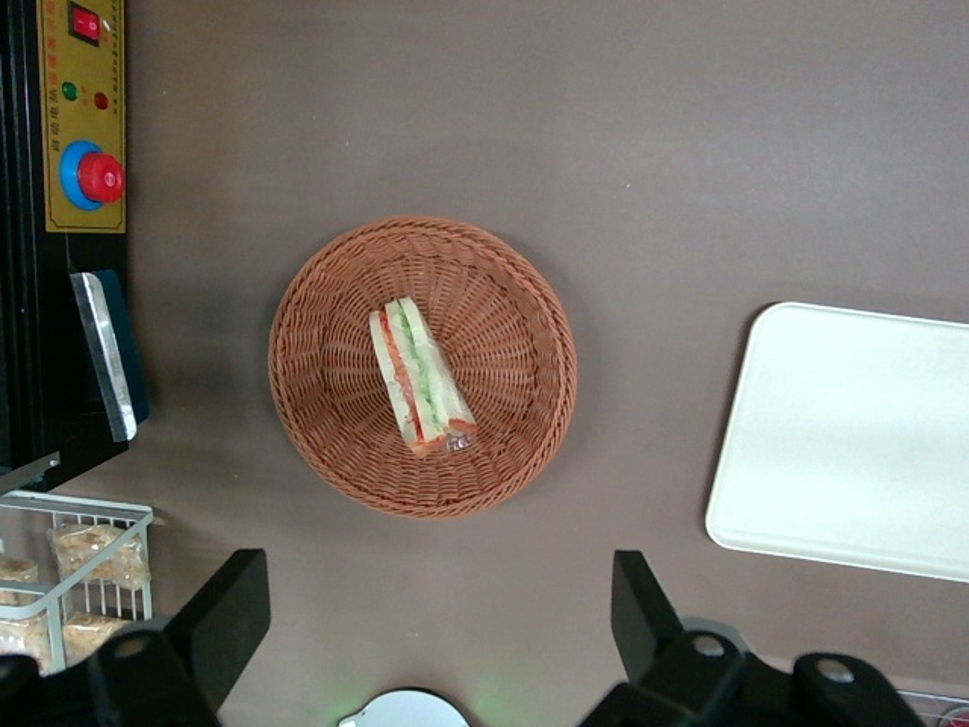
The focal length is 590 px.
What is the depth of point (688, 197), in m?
0.54
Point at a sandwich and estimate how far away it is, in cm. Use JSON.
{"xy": [420, 380], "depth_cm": 51.4}
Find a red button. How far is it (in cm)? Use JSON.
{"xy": [102, 177], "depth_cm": 50.3}
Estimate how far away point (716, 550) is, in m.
0.63
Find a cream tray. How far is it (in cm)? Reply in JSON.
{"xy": [856, 441], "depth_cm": 58.7}
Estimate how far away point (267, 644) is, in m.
0.71
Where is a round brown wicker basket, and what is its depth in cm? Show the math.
Location: (324, 288)
Edge pixels: (268, 367), (576, 367)
Size in pixels = 576 - 268 = 308 px
Physical size ≈ 29.1 cm
Distance from the camera = focal length · physical size / size in pixels = 590 · 29.1 / 308 = 55.7 cm
